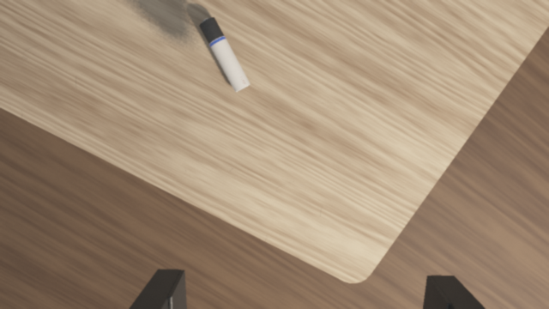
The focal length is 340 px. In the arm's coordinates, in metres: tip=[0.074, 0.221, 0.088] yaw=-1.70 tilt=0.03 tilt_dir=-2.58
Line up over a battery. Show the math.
Battery: at (224, 53)
Going straight down, the gripper lands at: (291, 191)
Offset right in the image ≈ -0.043 m
Offset up in the image ≈ 0.089 m
Image right, in the arm's axes = (cos(yaw), sin(yaw)) = (cos(-1.70), sin(-1.70)) = (-0.129, -0.992)
Image up, in the arm's axes = (-sin(yaw), cos(yaw)) = (0.992, -0.129)
Move = offset right * image right + offset up * image up = -0.043 * (-0.129, -0.992) + 0.089 * (0.992, -0.129) = (0.094, 0.031) m
Target = tip + move = (0.074, 0.221) + (0.094, 0.031) = (0.168, 0.252) m
Length of the move = sqrt(0.094^2 + 0.031^2) = 0.099 m
Already lined up (within 0.02 m)? 0.099 >= 0.02, so no
